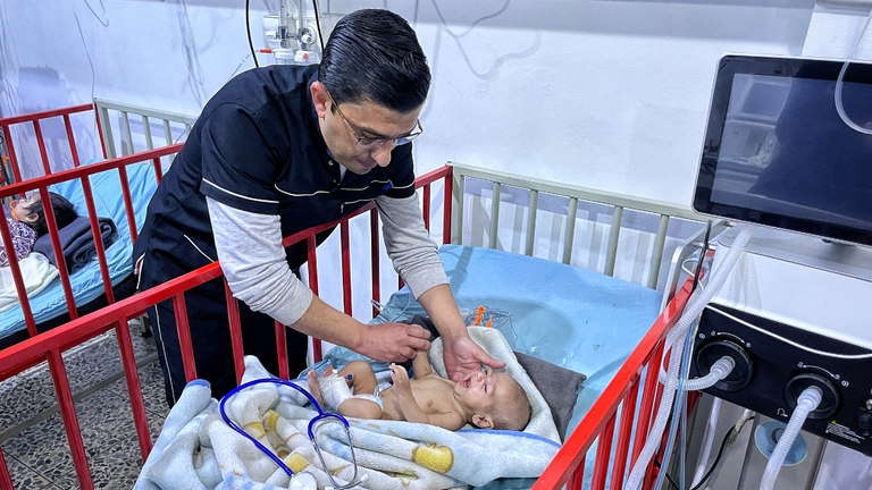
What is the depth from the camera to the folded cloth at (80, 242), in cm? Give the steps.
Edge pixels: (47, 258), (114, 223)
Actual span parallel to the image plane ≈ 33.7 cm
Span in pixels = √((114 − 47)² + (258 − 223)²) = 76 px
Focal length ≈ 560 px
Depth = focal length × actual span ÷ span in pixels = 560 × 33.7 ÷ 76 = 248.3 cm
